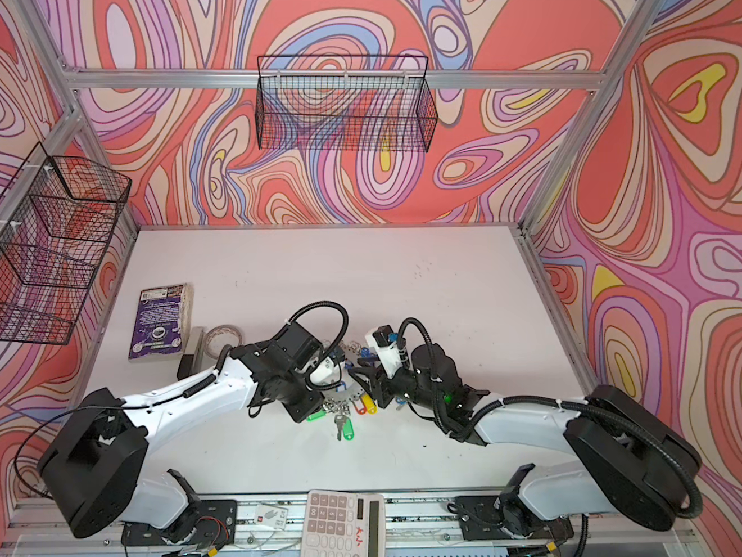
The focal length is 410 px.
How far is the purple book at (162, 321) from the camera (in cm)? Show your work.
Actual size ≈ 14.0 cm
Endpoints: (134, 319), (190, 323)
Size in pixels = √((190 − 134)² + (323 − 319)²) = 56 px
Depth = focal length × actual size / size in pixels = 410 × 14.0 / 56 = 102.5 cm
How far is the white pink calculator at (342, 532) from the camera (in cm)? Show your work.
Actual size ≈ 15.0 cm
Endpoints: (300, 529), (385, 534)
Size in pixels = √((385 − 300)² + (534 − 529)²) = 85 px
Depth = focal length × actual size / size in pixels = 410 × 15.0 / 85 = 72.4 cm
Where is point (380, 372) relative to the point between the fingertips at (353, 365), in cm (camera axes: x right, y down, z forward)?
4.2, -0.8, -8.8
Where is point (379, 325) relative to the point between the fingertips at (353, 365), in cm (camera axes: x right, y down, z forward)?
4.2, -9.4, -7.7
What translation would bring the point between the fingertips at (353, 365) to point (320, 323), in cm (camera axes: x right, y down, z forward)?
-6.9, -10.5, -13.2
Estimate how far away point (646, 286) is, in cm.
83.0
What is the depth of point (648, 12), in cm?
81.7
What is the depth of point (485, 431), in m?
0.62
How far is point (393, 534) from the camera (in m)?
0.74
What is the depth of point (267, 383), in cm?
60.1
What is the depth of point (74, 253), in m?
0.94
